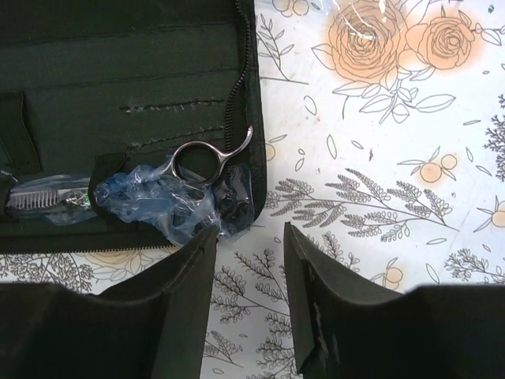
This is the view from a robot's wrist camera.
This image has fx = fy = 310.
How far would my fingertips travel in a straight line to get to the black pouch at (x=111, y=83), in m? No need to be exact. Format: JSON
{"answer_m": 0.10}

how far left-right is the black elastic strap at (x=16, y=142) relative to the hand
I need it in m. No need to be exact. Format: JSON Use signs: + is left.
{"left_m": 0.12}

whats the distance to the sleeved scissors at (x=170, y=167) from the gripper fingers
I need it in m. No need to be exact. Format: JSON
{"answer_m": 0.05}

